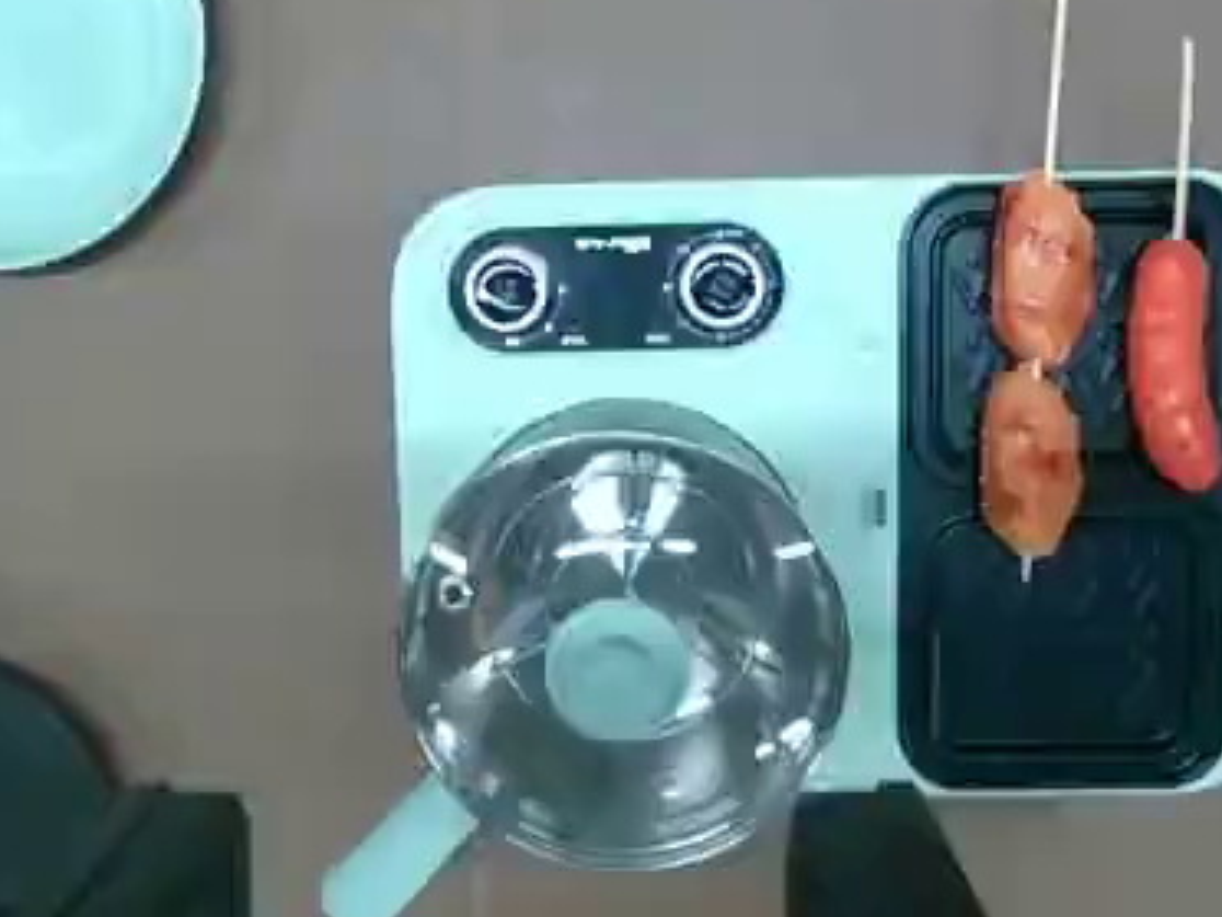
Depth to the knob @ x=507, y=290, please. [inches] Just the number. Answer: 20.1
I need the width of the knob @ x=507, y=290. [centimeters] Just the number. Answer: 3.6
